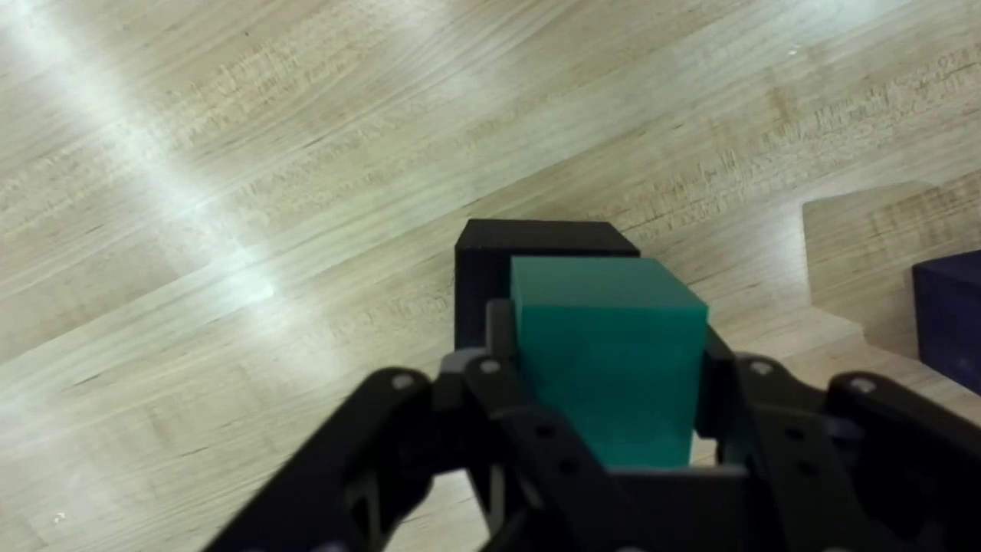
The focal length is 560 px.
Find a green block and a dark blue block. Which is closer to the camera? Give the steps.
Green block: at (605, 376), depth ~ 14.0 cm
Dark blue block: at (954, 314), depth ~ 23.5 cm
Comparison: 14.0 < 23.5
Answer: green block
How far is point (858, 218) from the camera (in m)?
0.26
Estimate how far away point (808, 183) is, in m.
0.25
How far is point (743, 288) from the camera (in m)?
0.27
